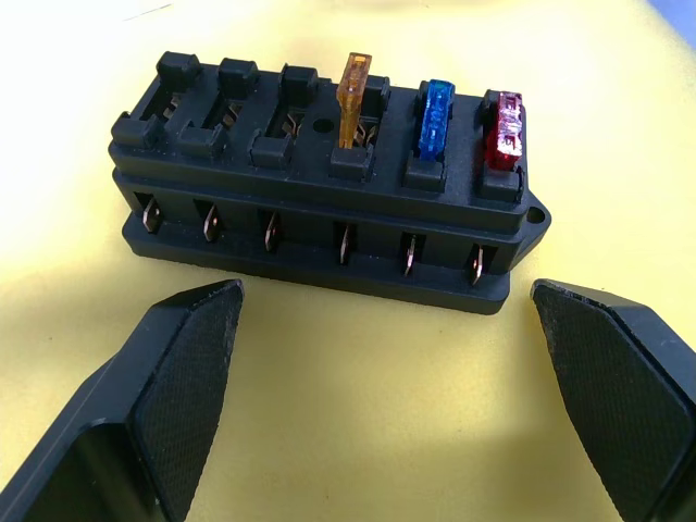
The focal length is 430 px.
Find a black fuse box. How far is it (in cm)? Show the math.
Position in the image: (235, 178)
Edge pixels: (113, 140), (548, 212)
Apparent size = sqrt((548 - 113)**2 + (212 - 140)**2) = 441 px
Actual size ~ 10.2 cm
Distance = focal length * actual size / apparent size = 430 * 10.2 / 441 = 9.9 cm
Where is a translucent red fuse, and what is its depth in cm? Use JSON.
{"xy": [504, 144], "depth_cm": 8.7}
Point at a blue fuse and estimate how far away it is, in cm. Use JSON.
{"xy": [440, 91], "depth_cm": 9.0}
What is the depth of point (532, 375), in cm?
9.6
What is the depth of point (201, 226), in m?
0.10
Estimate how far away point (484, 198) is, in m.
0.09
